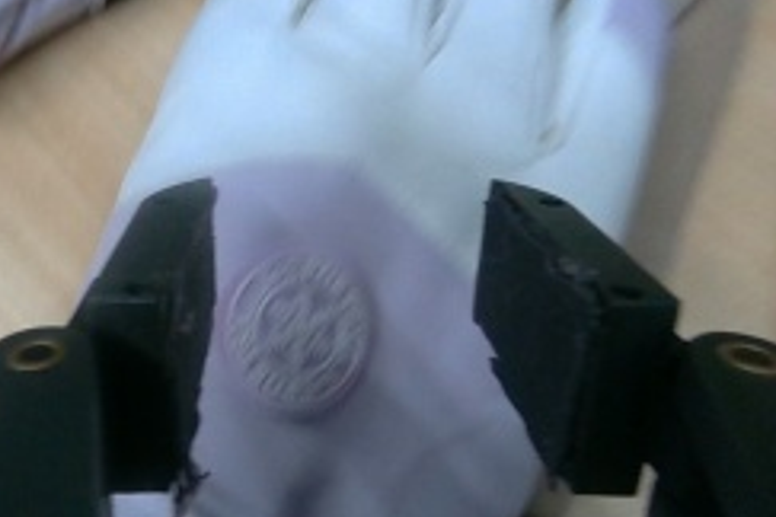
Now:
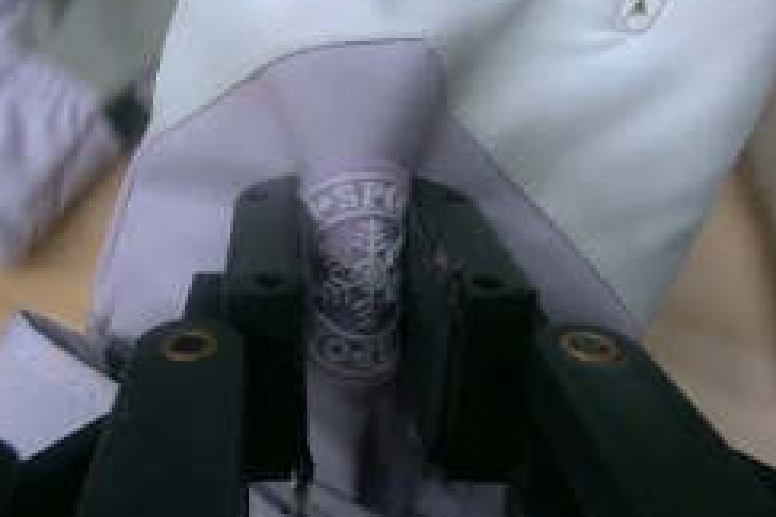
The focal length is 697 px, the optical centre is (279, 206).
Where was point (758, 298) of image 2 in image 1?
hidden
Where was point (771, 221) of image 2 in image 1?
out of view
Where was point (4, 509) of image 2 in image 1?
on the gripper
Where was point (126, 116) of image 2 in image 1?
out of view
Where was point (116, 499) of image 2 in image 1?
on the gripper
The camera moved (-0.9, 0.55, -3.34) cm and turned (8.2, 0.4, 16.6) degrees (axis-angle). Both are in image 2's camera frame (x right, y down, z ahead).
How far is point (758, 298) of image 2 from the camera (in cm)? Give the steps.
Match in image 1: hidden, so can't triangulate
Depth by eye ≈ 18.5 cm
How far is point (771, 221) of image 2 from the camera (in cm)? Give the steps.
Match in image 1: out of view, so can't triangulate
Depth by eye ≈ 18.8 cm
